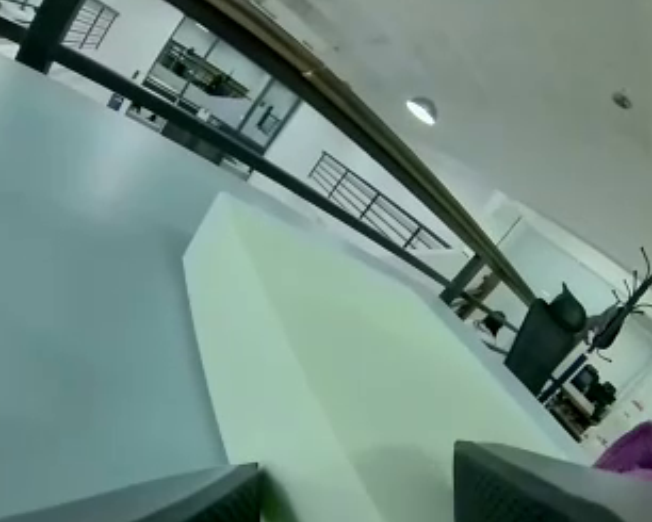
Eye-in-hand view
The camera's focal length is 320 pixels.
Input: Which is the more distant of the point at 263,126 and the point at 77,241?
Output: The point at 263,126
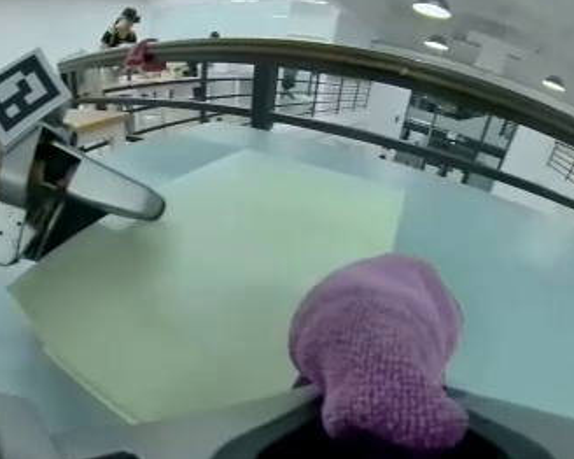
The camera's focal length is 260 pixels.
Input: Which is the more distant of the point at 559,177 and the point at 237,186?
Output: The point at 559,177
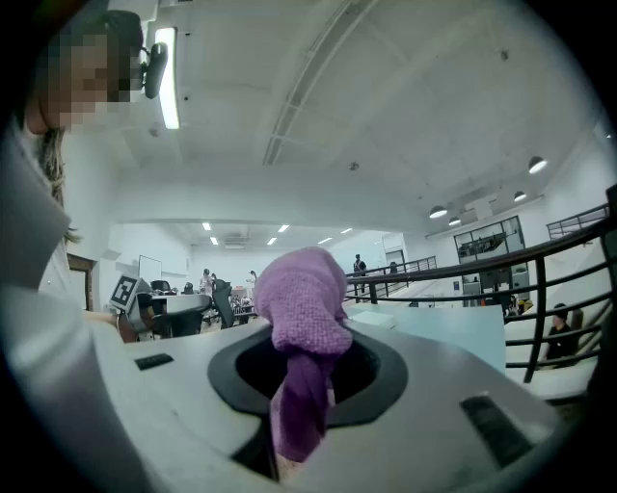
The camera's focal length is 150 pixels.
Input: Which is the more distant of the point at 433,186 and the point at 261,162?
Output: The point at 433,186
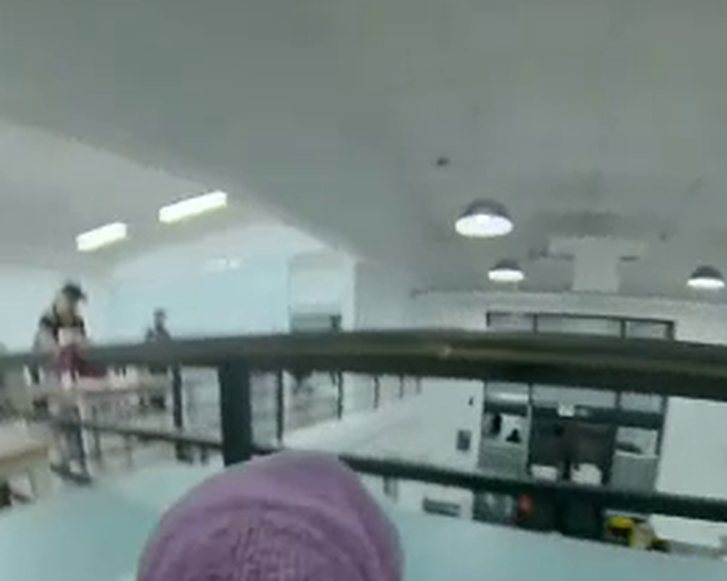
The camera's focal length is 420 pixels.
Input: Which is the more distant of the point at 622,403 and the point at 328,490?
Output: The point at 622,403
